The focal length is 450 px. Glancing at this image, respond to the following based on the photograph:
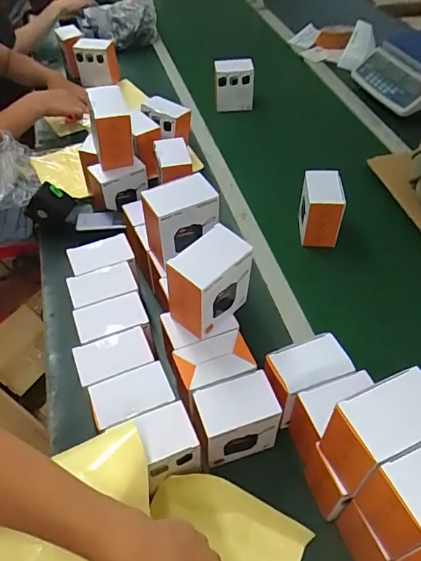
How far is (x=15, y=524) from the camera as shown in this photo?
374 mm

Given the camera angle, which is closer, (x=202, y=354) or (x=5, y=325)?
(x=202, y=354)

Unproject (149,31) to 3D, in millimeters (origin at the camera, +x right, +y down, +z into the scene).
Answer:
(-184, -750, 1347)

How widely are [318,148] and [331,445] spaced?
819mm

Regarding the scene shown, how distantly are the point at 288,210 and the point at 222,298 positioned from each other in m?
0.72

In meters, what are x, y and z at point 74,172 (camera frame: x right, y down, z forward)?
(-0.322, -0.256, 1.065)

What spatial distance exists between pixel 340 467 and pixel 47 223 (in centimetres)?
74.6

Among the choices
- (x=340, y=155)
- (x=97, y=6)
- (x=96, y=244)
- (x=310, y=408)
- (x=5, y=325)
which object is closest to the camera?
(x=310, y=408)

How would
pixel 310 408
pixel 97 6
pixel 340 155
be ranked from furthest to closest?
pixel 97 6 → pixel 340 155 → pixel 310 408

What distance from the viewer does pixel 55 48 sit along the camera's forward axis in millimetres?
1462

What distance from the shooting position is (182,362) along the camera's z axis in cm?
60.8

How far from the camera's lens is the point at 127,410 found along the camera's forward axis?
561mm

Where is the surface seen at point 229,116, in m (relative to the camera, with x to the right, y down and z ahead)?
(0.052, -0.443, 1.211)

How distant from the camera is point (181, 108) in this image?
983 millimetres

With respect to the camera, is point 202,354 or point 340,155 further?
point 340,155

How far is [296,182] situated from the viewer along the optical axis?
120.2 cm

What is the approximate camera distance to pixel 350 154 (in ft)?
3.53

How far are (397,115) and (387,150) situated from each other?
135 millimetres

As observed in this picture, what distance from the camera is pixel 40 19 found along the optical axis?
1.44m

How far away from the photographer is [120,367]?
599 millimetres

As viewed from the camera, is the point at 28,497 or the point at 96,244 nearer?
the point at 28,497

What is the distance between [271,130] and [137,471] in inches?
37.96

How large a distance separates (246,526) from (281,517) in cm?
4.4
